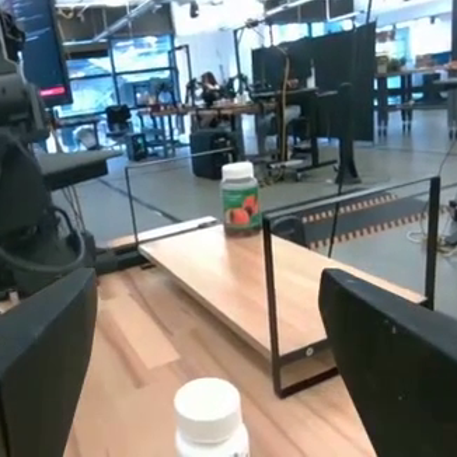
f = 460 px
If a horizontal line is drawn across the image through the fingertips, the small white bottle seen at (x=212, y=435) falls below it.
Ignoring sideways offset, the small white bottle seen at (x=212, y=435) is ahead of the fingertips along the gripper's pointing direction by 0.12 metres.
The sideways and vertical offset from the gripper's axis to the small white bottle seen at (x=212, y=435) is 0.02 metres right and 0.18 metres down.
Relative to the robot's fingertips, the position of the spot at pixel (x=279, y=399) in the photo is lower.
